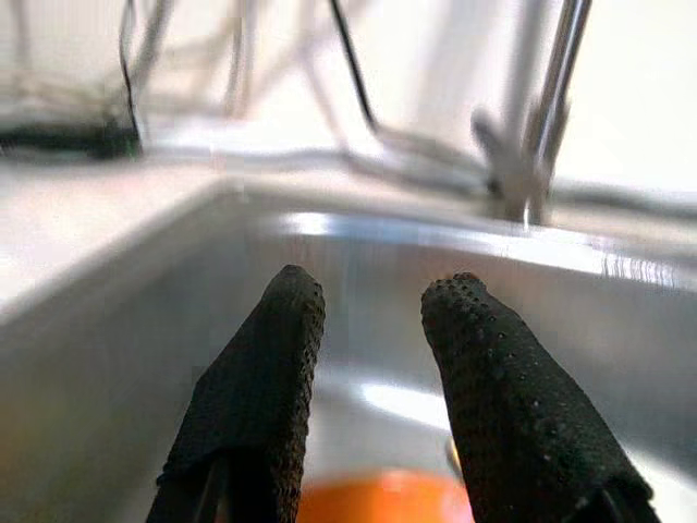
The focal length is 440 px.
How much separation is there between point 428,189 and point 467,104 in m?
0.083

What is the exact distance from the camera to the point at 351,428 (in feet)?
1.229

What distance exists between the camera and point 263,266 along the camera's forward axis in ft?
1.133

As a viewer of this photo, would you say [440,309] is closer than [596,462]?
No

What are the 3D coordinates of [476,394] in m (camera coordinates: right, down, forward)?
(0.021, 0.023, 0.072)

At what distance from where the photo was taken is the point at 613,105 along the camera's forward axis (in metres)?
0.354

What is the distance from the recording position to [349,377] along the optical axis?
0.389 m

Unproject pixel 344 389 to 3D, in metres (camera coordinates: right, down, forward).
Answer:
(-0.004, 0.121, 0.390)

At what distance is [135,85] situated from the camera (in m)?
0.450

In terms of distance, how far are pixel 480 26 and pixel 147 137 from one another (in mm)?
363

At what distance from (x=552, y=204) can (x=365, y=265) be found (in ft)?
0.561

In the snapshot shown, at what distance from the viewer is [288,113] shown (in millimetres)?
443

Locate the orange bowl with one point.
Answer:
[380,499]

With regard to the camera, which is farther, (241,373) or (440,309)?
(440,309)

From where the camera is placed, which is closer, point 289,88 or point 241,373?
point 241,373

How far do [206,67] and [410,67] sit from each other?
20.9 centimetres

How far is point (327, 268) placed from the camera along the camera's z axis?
1.170 feet

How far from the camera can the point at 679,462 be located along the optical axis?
1.028 ft
